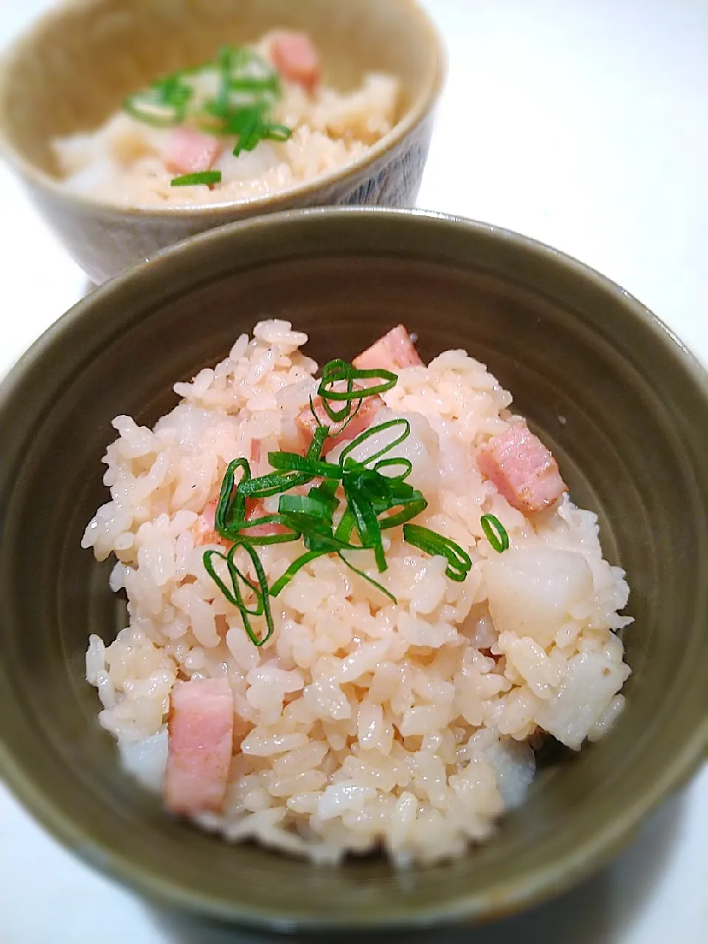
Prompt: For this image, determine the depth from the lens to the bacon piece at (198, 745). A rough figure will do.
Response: 19 cm.

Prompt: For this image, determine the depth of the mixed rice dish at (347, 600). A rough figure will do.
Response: 20 cm.

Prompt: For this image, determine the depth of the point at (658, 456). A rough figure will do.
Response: 20 cm.

